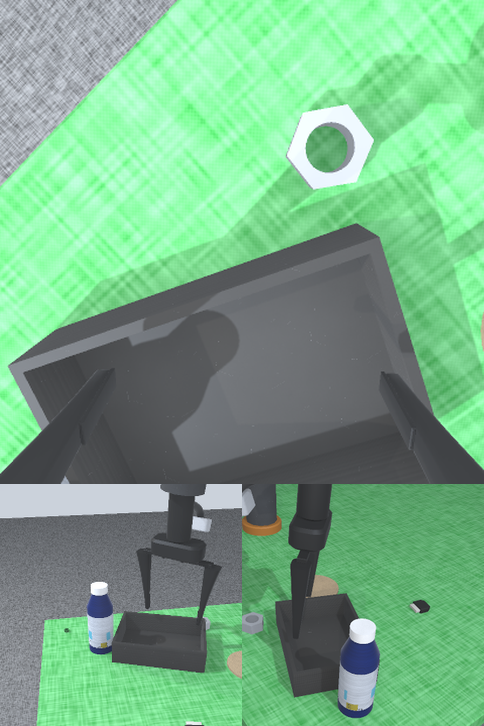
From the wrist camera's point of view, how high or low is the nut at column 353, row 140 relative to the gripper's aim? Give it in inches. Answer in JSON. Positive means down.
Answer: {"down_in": -3.4}
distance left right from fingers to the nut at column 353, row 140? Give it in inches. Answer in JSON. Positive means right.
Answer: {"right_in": 1.8}
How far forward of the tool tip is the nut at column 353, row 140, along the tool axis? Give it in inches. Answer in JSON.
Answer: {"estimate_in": 1.9}
